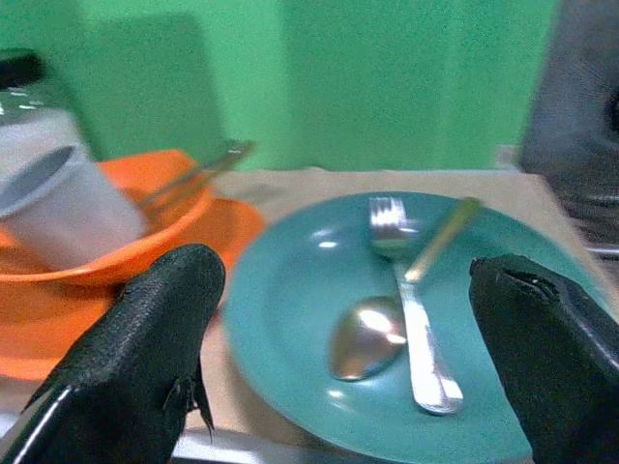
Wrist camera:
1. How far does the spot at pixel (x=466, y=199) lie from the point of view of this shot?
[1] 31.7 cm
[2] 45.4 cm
[1] 31.7 cm
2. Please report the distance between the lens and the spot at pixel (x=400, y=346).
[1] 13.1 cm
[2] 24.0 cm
[2] 24.0 cm
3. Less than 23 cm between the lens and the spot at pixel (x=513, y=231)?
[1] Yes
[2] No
[2] No
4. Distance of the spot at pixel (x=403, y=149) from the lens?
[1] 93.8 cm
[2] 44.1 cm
[2] 44.1 cm
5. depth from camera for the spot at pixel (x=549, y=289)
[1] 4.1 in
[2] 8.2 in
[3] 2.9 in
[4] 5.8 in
[3] 2.9 in
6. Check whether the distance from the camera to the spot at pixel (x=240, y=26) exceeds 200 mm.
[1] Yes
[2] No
[1] Yes
